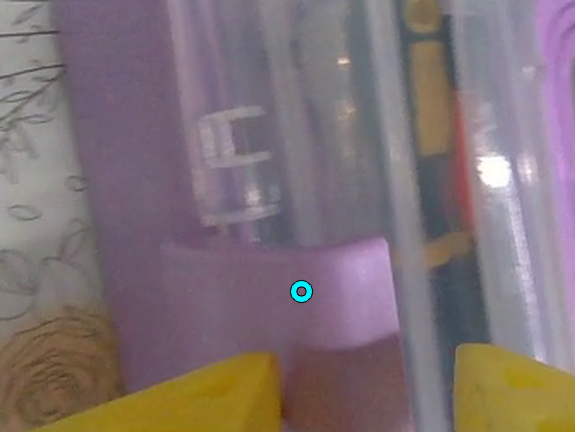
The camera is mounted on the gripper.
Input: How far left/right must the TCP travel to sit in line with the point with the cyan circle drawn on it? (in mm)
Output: left by 10
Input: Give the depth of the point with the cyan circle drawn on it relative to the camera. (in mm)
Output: 98
